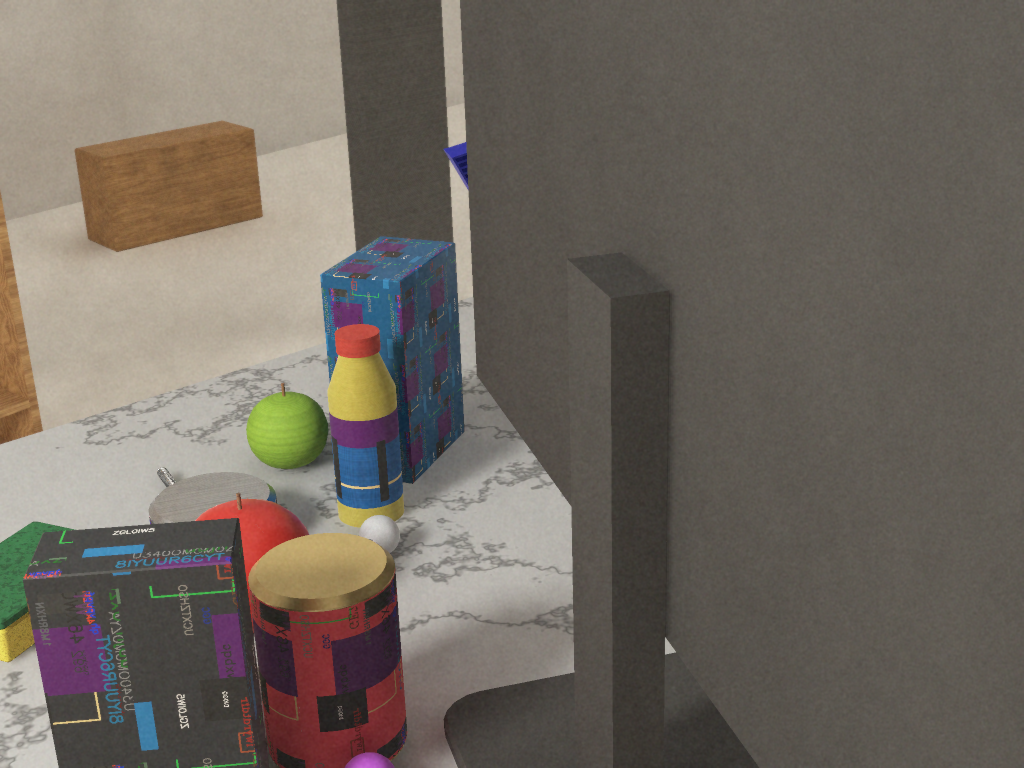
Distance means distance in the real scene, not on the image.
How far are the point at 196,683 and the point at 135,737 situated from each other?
0.04m

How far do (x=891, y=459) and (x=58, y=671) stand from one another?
0.39 meters

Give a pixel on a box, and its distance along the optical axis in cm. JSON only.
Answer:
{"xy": [411, 335], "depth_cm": 100.1}

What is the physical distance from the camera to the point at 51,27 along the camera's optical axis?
12.949ft

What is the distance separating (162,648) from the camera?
2.034ft

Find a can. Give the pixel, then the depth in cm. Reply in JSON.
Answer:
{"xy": [328, 650], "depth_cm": 68.7}

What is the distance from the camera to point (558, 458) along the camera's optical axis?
29.96 inches

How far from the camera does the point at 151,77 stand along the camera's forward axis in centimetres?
423.3

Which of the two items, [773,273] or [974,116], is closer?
[974,116]

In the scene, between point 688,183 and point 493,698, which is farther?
point 493,698

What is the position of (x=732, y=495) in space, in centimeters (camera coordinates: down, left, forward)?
(4.2, -8.4, 53.4)

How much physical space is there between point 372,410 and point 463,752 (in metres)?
0.28

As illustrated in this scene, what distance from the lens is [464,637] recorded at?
844mm

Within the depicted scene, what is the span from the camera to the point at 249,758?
647 mm

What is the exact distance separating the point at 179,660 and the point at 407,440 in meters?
0.41

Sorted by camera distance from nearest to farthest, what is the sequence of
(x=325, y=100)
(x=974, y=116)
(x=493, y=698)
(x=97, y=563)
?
1. (x=974, y=116)
2. (x=97, y=563)
3. (x=493, y=698)
4. (x=325, y=100)

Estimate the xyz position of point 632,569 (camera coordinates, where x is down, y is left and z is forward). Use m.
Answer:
(0.080, -0.052, 0.609)

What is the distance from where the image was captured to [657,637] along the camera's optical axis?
0.63 meters

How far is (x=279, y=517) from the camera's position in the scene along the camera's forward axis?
839 millimetres
